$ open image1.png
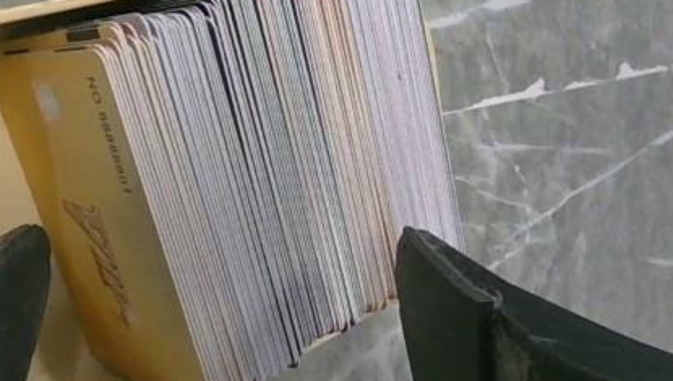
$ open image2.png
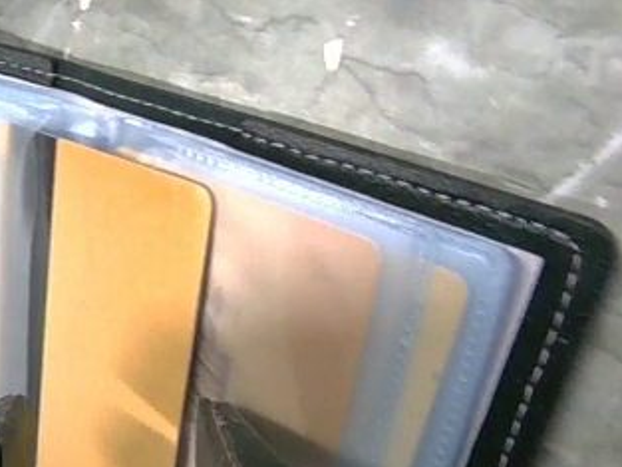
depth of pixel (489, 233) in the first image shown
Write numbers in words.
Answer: twelve inches
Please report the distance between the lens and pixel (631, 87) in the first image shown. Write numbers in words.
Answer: fifteen inches
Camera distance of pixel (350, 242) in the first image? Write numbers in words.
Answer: seven inches
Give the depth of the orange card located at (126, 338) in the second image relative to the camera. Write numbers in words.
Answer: six inches
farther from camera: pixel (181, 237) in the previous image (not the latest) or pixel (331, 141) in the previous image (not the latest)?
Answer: pixel (331, 141) in the previous image (not the latest)
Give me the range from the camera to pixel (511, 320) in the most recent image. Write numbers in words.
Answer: five inches
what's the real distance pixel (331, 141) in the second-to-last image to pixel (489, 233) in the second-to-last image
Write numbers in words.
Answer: six inches
